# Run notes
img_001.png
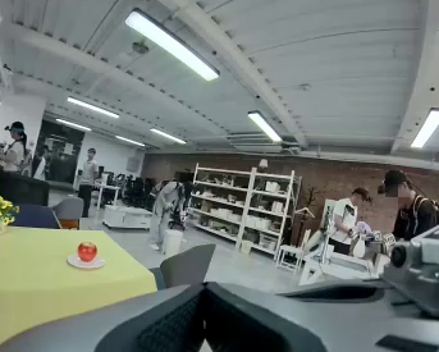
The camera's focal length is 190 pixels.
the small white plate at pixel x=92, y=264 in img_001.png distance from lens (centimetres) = 62
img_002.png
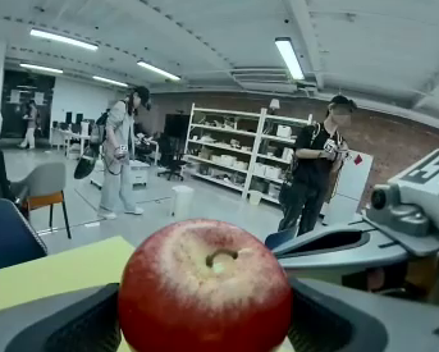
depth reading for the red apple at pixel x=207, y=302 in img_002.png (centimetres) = 5
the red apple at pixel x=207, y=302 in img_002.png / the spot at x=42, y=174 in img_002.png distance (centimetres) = 163
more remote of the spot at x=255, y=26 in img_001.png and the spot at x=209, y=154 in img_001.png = spot at x=209, y=154 in img_001.png
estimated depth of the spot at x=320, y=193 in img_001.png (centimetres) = 423
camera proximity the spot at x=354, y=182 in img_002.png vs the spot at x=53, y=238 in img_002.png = spot at x=53, y=238 in img_002.png
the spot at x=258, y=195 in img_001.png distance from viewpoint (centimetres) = 495
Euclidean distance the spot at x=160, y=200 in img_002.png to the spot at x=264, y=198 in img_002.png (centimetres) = 244
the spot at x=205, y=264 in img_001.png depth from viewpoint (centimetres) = 130
